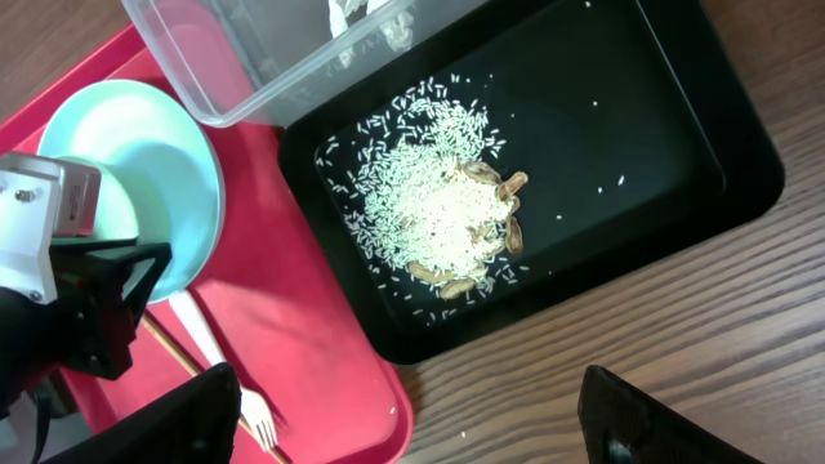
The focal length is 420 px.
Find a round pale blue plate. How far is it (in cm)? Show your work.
Position in the image: (121, 128)
Edge pixels: (84, 89), (202, 266)
Size in the image = sqrt((202 - 84)^2 + (266 - 89)^2) = 213 px
Real size: about 17.6 cm
Depth = focal length * real size / size in the image = 420 * 17.6 / 213 = 34.7 cm
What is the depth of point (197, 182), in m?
0.335
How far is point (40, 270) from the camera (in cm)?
21.7
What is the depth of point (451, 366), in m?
0.322
